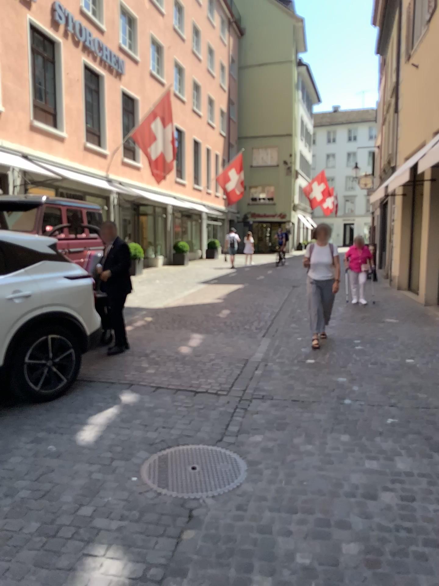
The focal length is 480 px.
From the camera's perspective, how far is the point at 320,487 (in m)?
2.95

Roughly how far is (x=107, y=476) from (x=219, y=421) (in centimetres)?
120

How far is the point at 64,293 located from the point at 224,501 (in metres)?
2.57

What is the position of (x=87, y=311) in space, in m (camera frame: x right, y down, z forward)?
(-1.36, 0.20, 4.90)

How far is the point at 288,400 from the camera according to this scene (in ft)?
14.8

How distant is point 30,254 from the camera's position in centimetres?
461

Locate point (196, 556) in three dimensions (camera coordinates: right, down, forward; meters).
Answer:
(-0.12, 1.29, 2.34)

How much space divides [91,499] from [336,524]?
1.40m

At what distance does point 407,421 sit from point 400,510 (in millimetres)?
1391

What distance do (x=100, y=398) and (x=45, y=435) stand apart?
0.83 metres

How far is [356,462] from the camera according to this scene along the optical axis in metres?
3.27

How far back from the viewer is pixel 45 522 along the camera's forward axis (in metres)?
2.58

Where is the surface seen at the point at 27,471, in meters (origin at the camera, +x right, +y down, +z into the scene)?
(-1.26, 1.17, 3.12)

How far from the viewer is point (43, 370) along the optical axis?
4.43m

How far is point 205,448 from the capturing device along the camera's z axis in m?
3.49

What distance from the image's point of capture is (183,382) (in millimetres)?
4957

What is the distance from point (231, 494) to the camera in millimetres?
2908
